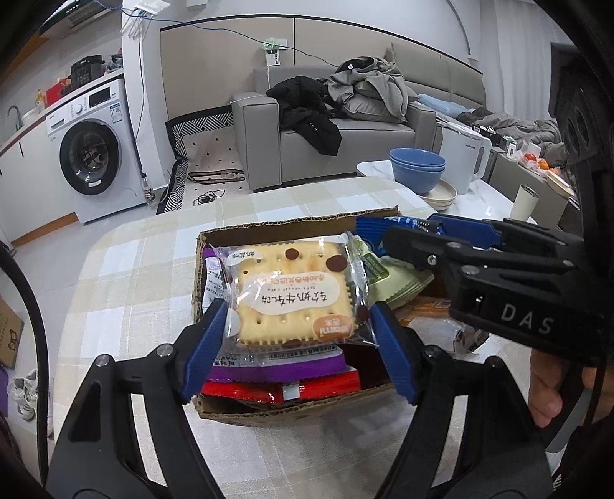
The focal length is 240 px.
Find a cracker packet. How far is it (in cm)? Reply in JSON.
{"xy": [301, 291], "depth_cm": 12.8}
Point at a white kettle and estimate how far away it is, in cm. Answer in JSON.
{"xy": [463, 144], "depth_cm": 71.6}
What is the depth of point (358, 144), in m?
1.623
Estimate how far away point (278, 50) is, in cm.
156.8
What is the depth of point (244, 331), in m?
0.116
